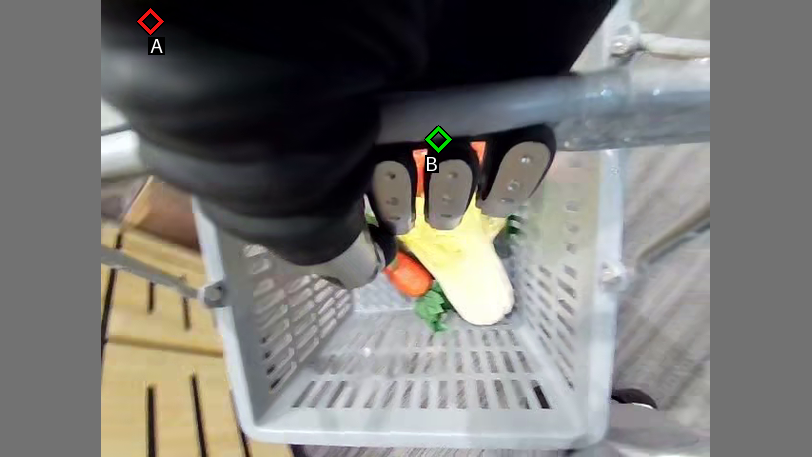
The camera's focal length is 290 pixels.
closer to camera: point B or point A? point A
